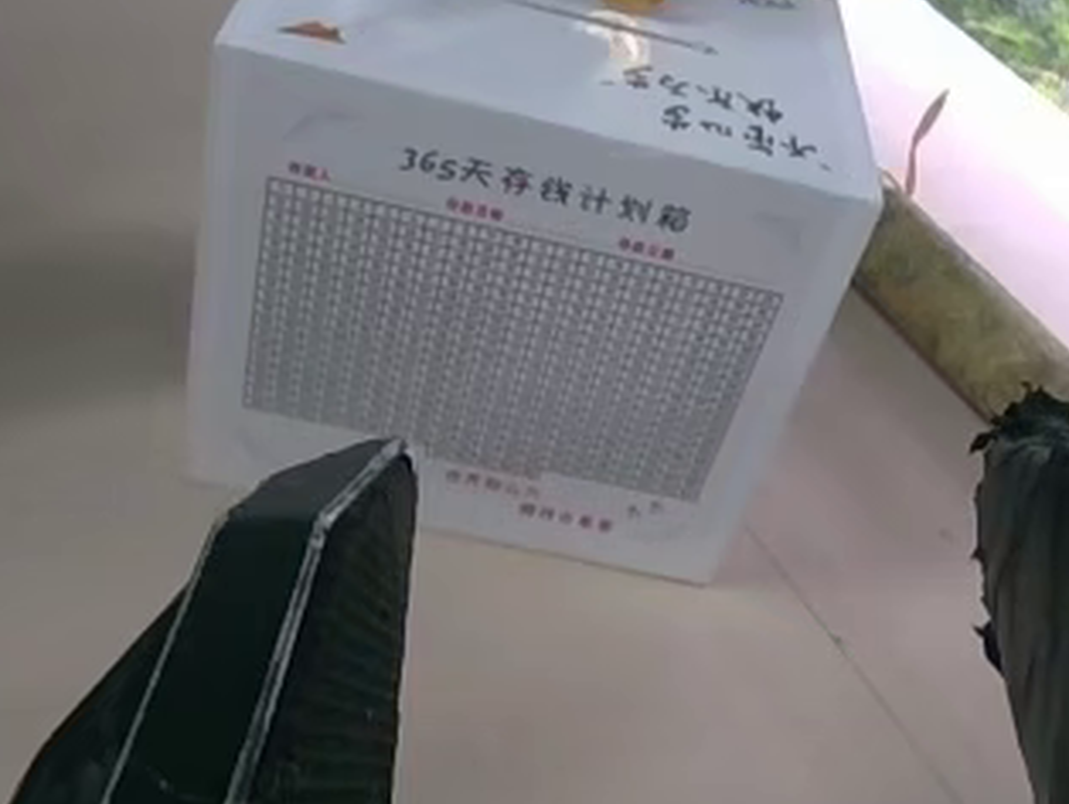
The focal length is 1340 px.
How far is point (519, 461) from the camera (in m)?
0.430
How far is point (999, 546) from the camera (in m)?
0.100
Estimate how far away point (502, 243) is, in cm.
38.3
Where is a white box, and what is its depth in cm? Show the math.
Position in the image: (539, 233)
Edges: (209, 161), (842, 296)
Apparent size = √((842 − 209)² + (296 − 161)²) = 647 px
Physical size ≈ 18.6 cm
Distance from the camera = focal length × physical size / apparent size = 1340 × 18.6 / 647 = 38.5 cm
